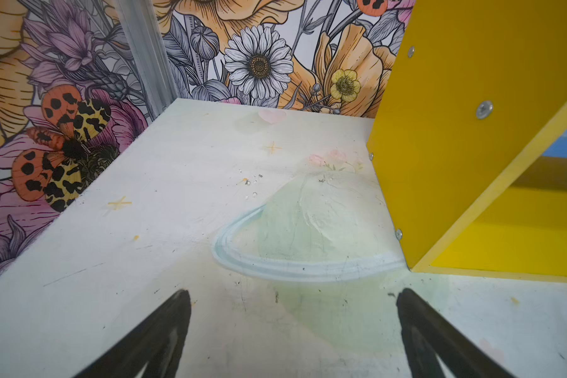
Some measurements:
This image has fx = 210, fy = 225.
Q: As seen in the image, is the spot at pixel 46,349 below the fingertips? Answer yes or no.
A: Yes
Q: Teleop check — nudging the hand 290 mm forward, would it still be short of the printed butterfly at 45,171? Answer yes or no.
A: No
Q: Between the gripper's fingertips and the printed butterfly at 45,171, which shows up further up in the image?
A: The printed butterfly at 45,171
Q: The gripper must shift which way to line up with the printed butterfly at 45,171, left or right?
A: left
